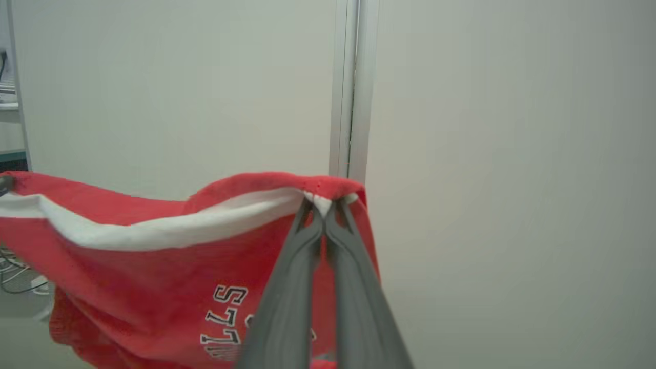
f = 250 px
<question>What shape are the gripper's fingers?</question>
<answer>They are long and narrow, tapering towards the tips.</answer>
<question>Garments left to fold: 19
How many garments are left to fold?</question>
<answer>19 garments</answer>
<question>Need depth of the point at (550, 42) from the camera.</question>
<answer>0.374 meters.</answer>
<question>How much distance separates the camera from the point at (102, 86)?</question>
<answer>0.606 meters.</answer>
<question>How far back from the lens is the pale wall at (486, 154)?</question>
<answer>0.416 meters.</answer>
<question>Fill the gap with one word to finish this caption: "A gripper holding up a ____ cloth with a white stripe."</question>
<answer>Red</answer>
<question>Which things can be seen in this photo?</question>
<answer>A piece of fabric with lettering, a gripper, a pale panelled wall and some cables are in view.</answer>
